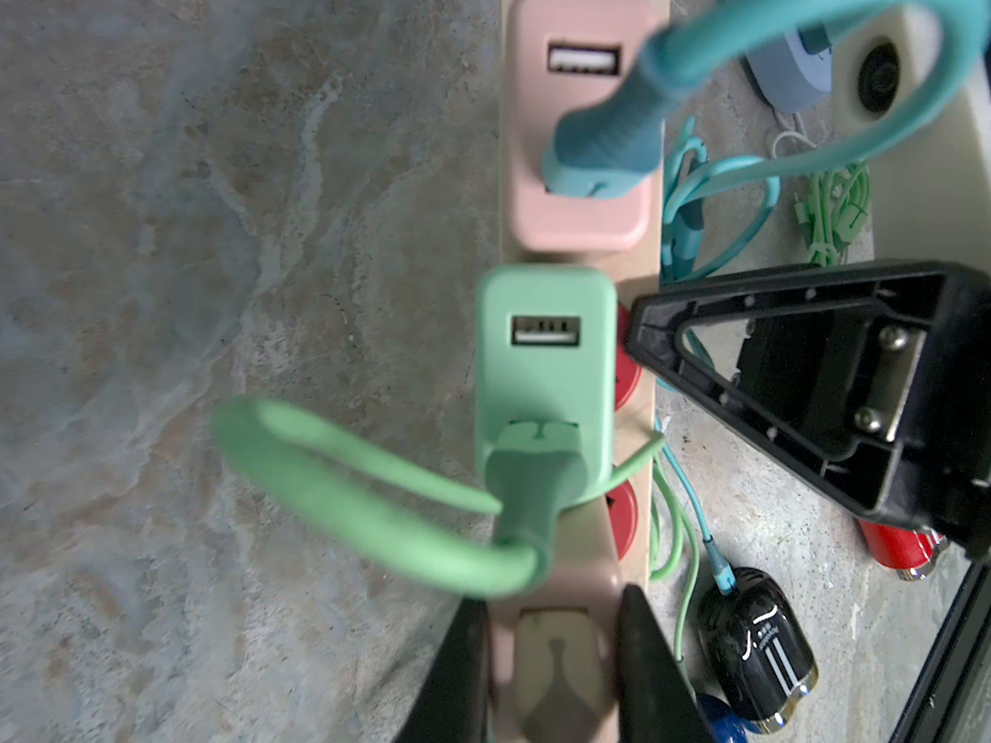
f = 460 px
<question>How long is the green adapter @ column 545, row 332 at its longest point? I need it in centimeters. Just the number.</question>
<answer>5.1</answer>
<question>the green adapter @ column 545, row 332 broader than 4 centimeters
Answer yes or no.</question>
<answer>No.</answer>
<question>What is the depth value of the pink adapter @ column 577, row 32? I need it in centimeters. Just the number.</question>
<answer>9.0</answer>
